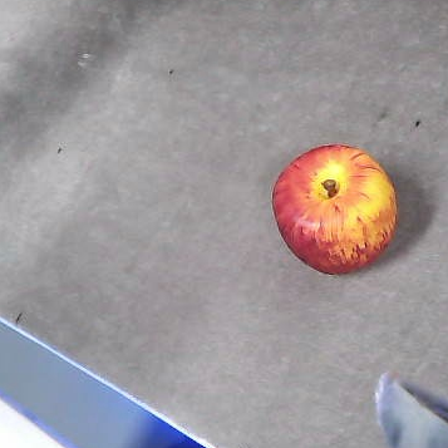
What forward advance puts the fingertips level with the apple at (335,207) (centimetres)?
19.0
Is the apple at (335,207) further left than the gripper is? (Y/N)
N
